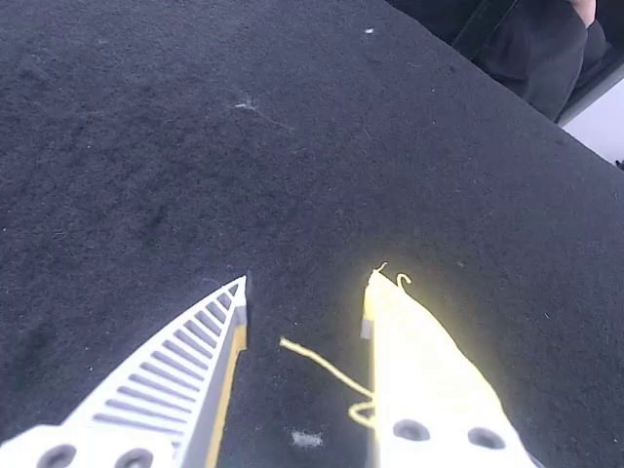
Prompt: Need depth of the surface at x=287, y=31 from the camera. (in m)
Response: Roughly 0.325 metres.

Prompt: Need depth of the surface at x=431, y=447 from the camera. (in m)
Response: Roughly 0.073 metres.

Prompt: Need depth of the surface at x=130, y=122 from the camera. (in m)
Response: Roughly 0.239 metres.

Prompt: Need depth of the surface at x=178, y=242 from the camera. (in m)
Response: Roughly 0.215 metres.

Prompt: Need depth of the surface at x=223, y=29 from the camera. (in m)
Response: Roughly 0.301 metres.

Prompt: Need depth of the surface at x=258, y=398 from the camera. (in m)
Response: Roughly 0.193 metres.

